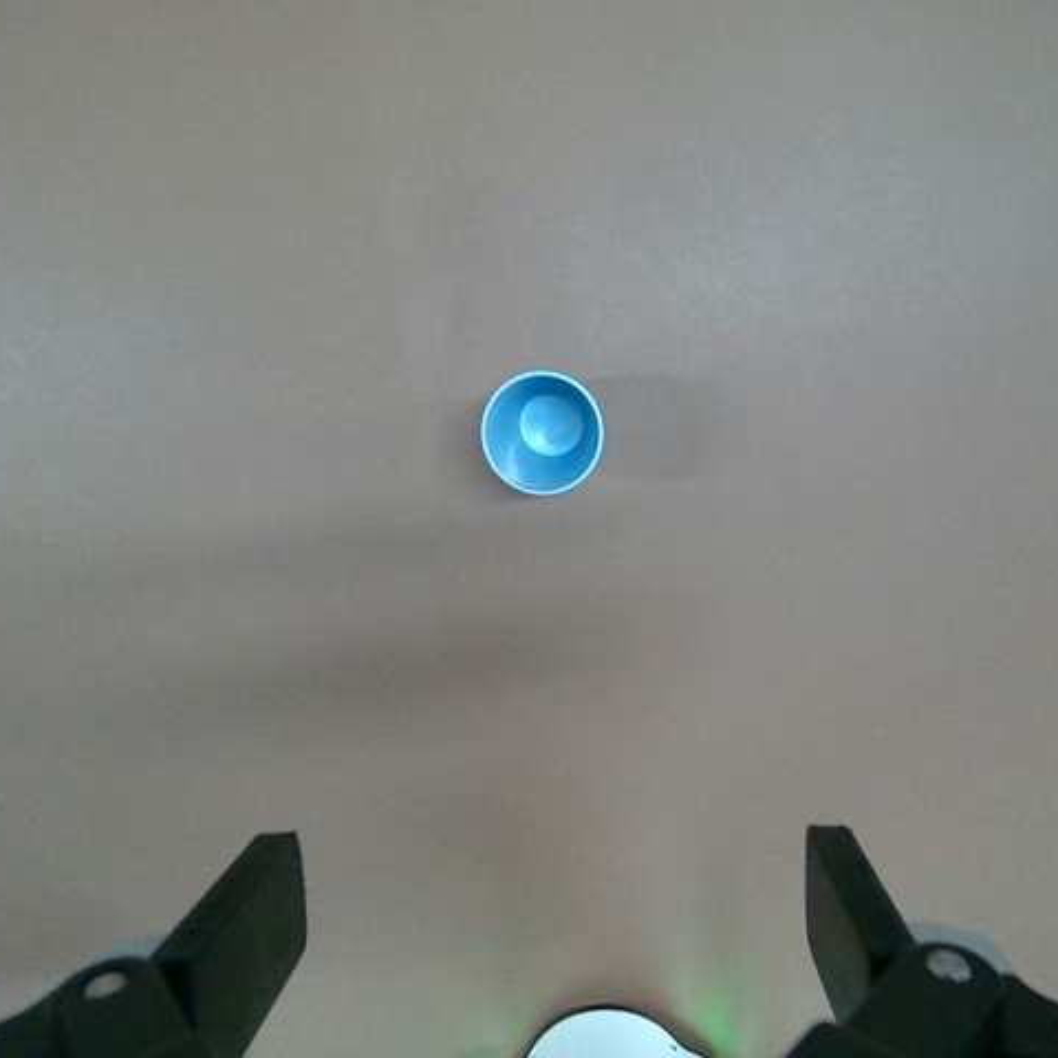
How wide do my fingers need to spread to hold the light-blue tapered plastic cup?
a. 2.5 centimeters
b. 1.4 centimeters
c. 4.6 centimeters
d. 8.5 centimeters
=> d
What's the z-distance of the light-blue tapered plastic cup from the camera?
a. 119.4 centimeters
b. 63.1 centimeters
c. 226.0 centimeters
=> b
